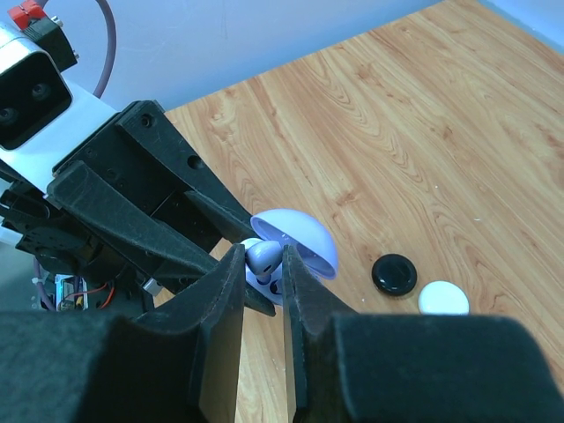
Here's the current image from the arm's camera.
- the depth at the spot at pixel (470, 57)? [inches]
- approx. 22.5 in
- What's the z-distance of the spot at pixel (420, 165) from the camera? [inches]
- approx. 18.6 in
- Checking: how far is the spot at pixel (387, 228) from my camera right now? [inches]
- approx. 17.0 in
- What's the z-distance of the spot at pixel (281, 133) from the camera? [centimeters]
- approx. 55.0 cm
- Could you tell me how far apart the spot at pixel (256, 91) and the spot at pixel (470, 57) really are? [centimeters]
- approx. 36.9 cm
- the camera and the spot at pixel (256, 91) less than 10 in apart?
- no
